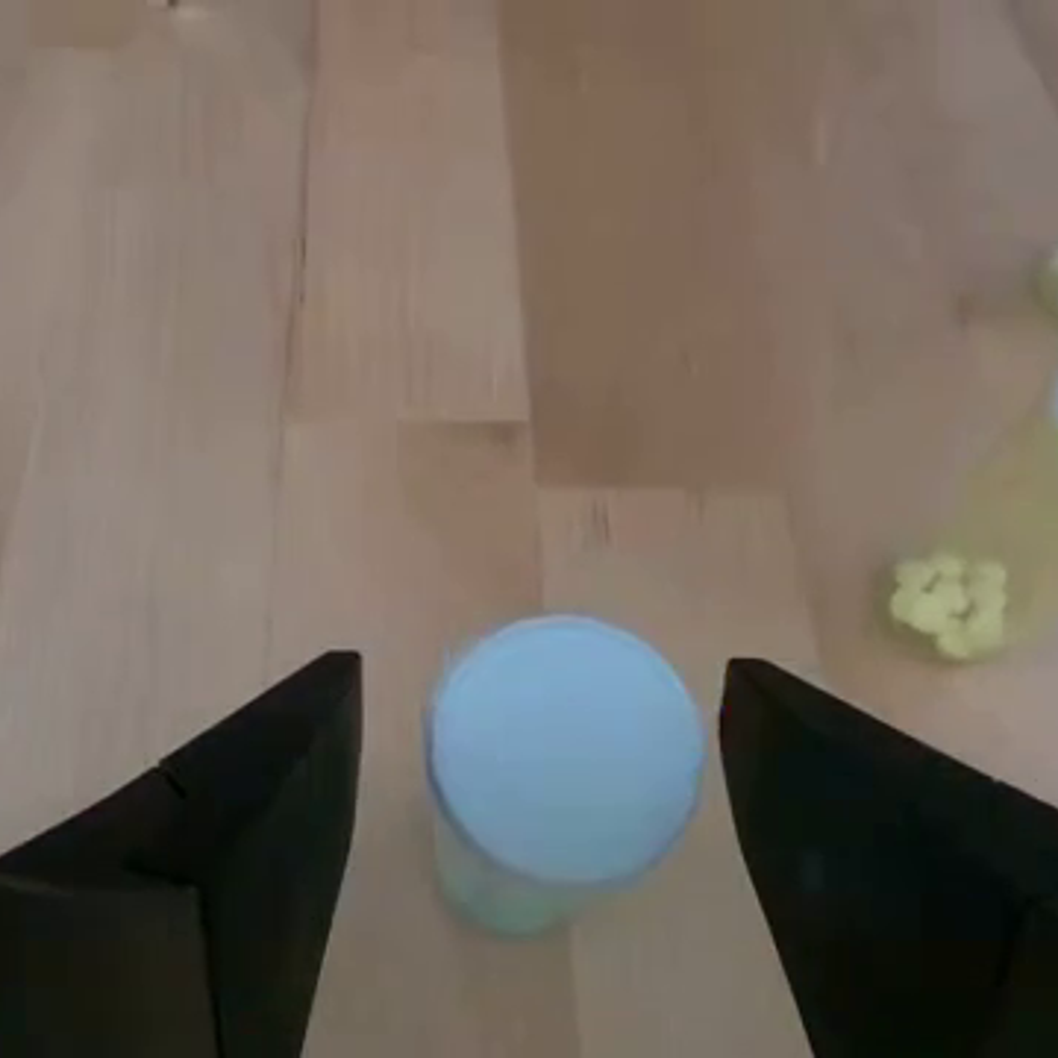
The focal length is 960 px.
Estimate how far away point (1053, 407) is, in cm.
12.0
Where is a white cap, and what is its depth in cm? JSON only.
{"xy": [562, 759], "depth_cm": 8.8}
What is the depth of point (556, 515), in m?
0.17
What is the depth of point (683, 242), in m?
0.21
